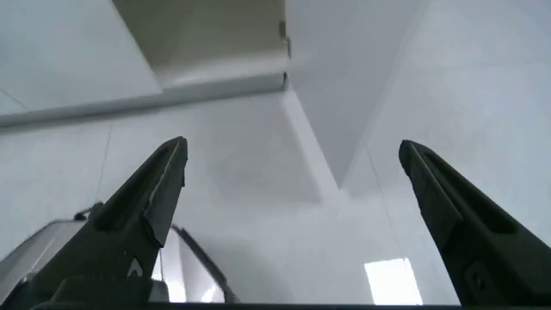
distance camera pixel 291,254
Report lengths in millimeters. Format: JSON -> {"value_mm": 635}
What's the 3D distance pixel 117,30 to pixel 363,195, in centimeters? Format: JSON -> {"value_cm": 68.8}
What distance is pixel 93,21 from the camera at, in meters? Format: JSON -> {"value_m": 0.594}
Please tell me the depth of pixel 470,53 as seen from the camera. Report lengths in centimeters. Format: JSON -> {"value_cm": 86.2}
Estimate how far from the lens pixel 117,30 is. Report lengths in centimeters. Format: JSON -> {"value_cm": 62.2}
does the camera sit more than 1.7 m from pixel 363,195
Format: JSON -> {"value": false}
